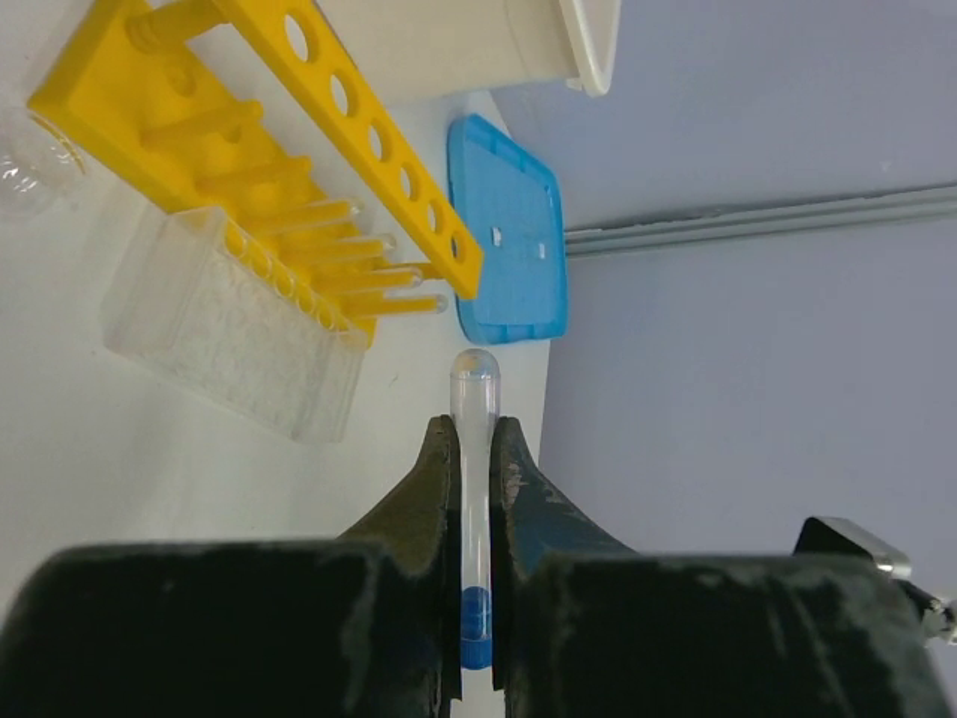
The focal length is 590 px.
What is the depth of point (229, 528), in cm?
31.5
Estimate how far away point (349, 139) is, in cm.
27.9
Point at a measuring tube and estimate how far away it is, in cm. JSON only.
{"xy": [476, 377], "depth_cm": 13.8}
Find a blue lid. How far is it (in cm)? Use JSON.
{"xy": [506, 198], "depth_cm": 69.2}
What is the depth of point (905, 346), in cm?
72.0
